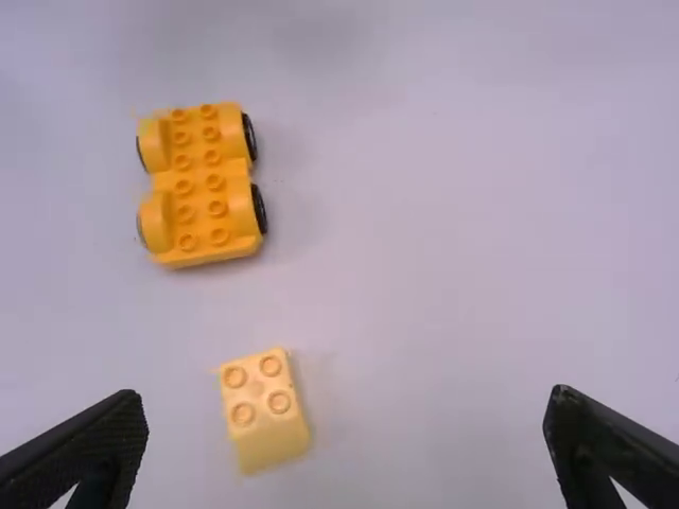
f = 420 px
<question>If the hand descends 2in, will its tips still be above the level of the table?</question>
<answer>yes</answer>
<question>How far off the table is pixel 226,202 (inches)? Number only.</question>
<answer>0.9</answer>
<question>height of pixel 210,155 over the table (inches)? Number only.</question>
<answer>1.0</answer>
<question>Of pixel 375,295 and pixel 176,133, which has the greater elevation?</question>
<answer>pixel 176,133</answer>
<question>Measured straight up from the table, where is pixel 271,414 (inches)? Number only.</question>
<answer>1.1</answer>
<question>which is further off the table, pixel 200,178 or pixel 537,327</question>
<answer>pixel 200,178</answer>
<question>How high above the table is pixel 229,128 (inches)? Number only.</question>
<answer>1.4</answer>
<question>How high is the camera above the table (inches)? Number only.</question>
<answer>8.2</answer>
